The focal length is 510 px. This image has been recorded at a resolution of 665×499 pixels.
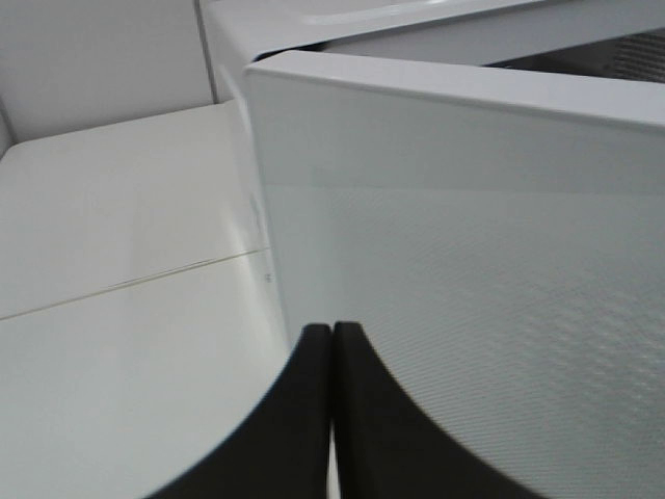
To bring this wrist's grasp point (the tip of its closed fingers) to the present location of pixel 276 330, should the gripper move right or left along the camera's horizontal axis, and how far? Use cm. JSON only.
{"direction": "left", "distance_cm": 4.8}

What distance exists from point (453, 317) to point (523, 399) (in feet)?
0.139

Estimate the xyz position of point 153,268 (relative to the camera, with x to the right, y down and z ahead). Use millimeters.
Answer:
(-184, 43, 535)

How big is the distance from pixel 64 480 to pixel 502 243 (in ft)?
1.141

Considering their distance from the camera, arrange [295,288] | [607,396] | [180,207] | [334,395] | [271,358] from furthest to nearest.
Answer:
[180,207], [271,358], [295,288], [607,396], [334,395]

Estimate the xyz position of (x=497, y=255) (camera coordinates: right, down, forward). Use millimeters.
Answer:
(62, 11, 193)

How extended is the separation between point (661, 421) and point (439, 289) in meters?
0.090

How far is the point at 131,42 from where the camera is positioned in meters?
0.766

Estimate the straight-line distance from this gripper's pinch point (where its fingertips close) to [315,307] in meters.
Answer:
0.189

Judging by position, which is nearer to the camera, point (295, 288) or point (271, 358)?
point (295, 288)

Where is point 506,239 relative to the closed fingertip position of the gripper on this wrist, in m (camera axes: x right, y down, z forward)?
(0.064, -0.027, 0.066)

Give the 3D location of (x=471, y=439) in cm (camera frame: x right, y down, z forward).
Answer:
(6.8, 10.3, 25.0)

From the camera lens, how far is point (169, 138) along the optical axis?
831 millimetres

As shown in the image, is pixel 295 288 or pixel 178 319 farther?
pixel 178 319

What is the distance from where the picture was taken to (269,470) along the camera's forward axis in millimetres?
64

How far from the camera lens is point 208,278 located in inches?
20.80

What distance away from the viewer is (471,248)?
0.201 m

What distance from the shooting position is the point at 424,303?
234mm

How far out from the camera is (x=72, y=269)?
550mm

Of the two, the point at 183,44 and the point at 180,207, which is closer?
the point at 180,207

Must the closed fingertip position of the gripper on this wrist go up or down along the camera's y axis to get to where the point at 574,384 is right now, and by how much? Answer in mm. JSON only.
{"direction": "down", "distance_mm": 26}

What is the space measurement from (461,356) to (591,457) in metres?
0.061

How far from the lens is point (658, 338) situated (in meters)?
0.160

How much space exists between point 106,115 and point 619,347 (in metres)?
0.810

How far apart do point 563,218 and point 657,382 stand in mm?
60

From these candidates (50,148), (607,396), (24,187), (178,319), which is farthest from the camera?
(50,148)

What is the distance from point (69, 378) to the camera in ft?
1.464
